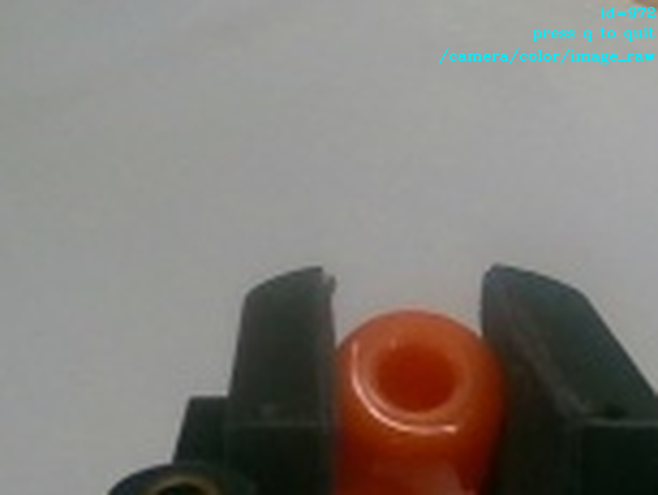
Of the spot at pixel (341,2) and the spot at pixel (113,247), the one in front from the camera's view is the spot at pixel (113,247).
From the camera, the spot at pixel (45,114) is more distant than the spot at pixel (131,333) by nine centimetres.
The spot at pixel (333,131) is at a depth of thirty centimetres.
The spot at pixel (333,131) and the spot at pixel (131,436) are thirteen centimetres apart.
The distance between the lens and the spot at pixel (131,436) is twenty centimetres.
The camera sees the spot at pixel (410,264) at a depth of twenty-four centimetres.
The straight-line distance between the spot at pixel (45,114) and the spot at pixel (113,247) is eight centimetres.
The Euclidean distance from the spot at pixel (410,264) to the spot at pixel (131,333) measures seven centimetres.
